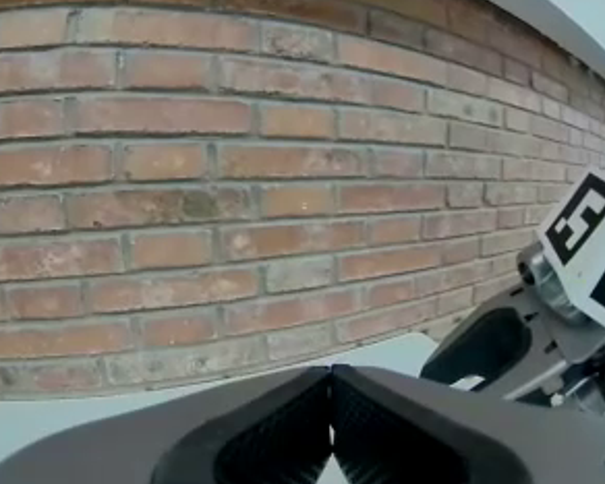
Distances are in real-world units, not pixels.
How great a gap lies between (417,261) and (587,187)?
444 mm

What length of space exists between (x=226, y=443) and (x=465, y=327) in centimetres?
23.1

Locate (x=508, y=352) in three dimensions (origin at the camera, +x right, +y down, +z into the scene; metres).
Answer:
(0.161, 0.090, 0.211)

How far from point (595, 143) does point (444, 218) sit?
0.844m

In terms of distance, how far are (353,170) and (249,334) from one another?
12.10 inches

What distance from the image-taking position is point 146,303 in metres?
0.418

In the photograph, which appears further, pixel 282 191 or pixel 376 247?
pixel 376 247

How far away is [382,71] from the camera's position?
46.1cm

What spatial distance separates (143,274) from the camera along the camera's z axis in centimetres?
41.0

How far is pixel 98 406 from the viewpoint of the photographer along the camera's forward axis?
15.69 inches

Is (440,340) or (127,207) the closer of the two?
(127,207)

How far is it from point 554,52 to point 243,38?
85.8 cm

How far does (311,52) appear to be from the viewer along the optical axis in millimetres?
415

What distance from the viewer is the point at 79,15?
0.298 m

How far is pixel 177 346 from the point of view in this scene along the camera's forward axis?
0.446 meters

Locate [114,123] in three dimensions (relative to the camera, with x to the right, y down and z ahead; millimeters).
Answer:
(-239, -147, 352)

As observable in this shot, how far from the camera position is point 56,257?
14.25 inches

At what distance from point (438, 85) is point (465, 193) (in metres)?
0.225

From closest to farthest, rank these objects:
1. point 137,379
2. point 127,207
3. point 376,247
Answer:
1. point 127,207
2. point 137,379
3. point 376,247

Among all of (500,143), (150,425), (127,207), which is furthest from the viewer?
(500,143)

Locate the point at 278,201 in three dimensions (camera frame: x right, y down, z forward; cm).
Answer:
(-3.5, -5.9, 45.2)

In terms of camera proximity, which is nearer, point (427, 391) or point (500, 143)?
point (427, 391)

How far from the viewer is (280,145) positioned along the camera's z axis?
17.09 inches
